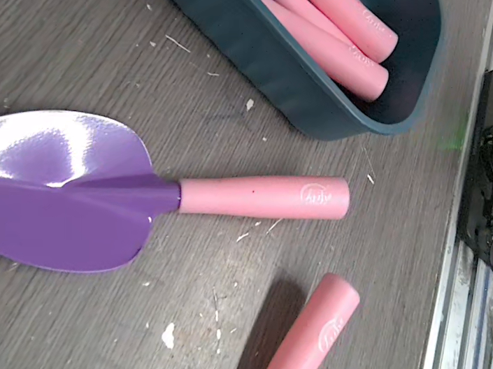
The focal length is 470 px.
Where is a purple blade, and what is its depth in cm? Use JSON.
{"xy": [44, 186], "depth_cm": 20.8}
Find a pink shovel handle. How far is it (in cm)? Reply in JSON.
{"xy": [333, 302], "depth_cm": 26.3}
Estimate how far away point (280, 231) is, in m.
0.30
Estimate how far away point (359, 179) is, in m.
0.35
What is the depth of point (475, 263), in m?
0.42
